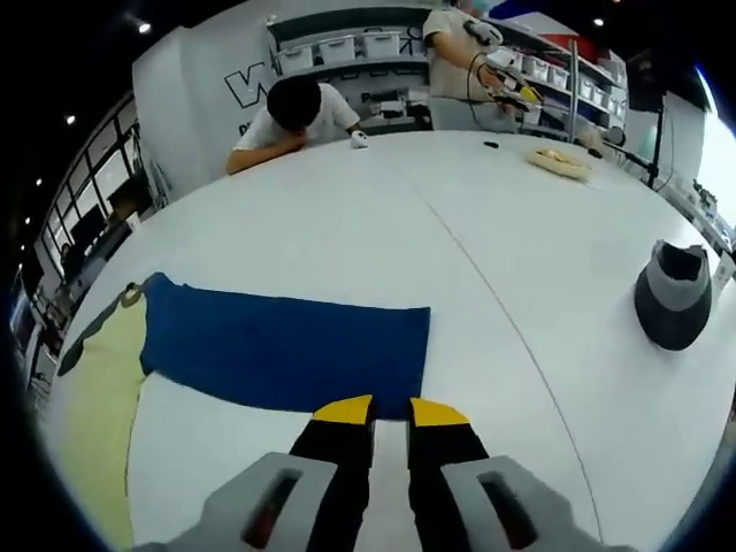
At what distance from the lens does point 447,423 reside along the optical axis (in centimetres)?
8.0

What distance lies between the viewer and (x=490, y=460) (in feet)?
0.173

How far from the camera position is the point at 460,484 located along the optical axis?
0.046 m

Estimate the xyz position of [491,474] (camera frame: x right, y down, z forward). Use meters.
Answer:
(0.032, 0.054, 0.048)

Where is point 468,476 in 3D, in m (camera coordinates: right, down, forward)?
(0.025, 0.053, 0.048)

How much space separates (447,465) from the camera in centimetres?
5.7

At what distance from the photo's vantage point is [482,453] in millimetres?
61

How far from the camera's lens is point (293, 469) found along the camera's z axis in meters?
0.049

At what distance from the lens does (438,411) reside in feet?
0.294

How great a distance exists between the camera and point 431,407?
9.3cm

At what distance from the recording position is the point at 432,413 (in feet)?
0.289

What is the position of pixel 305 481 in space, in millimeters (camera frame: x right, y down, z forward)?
(-19, 50, 45)
